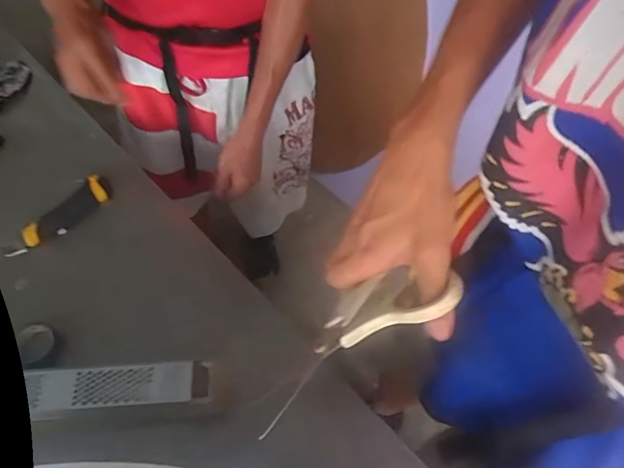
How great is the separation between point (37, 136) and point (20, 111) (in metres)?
0.073

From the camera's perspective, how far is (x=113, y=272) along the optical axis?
2.070 feet

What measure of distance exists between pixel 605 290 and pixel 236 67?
65.0 centimetres

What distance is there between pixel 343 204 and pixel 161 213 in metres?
1.024

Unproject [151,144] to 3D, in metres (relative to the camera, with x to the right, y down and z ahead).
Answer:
(-0.317, -0.178, 0.913)

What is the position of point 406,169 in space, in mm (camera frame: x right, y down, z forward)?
(64, -44, 313)

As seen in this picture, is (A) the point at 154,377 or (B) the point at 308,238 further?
(B) the point at 308,238

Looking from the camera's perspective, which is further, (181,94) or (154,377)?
(181,94)

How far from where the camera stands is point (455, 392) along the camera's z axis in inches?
17.60

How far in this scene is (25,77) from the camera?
0.868 m

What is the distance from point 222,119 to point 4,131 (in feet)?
1.219

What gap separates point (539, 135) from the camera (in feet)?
0.868

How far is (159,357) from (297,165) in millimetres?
581

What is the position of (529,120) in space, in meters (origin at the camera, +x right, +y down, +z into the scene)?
(0.123, -0.064, 0.260)

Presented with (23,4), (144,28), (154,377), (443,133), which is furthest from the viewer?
(23,4)

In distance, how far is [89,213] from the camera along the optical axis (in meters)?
0.688

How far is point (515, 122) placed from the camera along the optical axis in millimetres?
266

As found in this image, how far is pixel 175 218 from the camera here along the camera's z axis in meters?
0.708

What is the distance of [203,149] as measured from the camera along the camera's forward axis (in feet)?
3.117

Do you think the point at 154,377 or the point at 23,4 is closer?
the point at 154,377

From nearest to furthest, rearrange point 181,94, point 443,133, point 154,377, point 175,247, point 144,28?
point 443,133
point 154,377
point 175,247
point 144,28
point 181,94

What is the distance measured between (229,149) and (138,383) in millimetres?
388

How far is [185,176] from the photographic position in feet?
3.310
